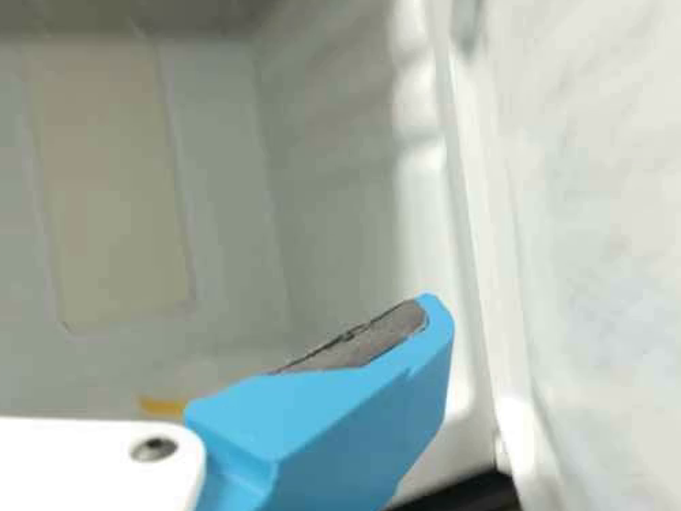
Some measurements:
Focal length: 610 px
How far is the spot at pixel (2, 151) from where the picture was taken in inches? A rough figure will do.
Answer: 18
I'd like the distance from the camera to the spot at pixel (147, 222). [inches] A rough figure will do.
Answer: 20
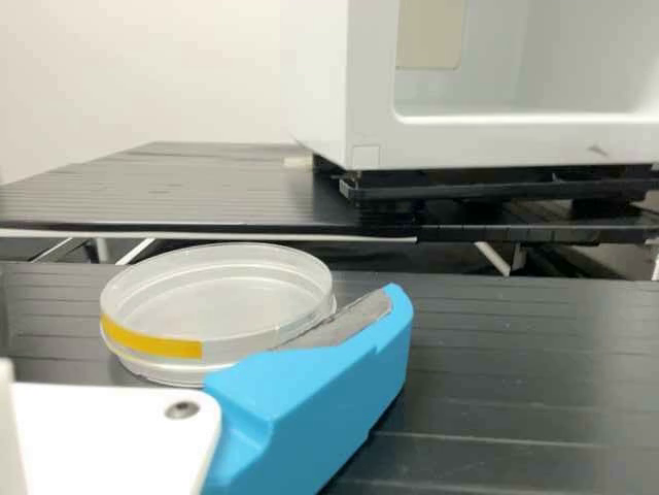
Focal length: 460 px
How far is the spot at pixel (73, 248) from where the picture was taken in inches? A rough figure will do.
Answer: 16
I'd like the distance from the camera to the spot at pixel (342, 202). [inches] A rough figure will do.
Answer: 19
